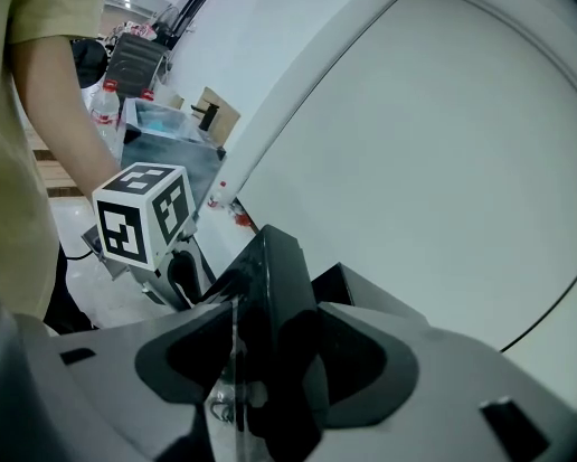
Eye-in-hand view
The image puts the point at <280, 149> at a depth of 94 cm.
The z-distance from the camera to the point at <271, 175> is 100 cm.
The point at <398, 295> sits 70 cm from the camera.
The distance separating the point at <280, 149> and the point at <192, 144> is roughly 49 cm.
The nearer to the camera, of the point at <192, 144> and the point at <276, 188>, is the point at <192, 144>.
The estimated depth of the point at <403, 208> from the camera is 66 cm.
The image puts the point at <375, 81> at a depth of 62 cm.
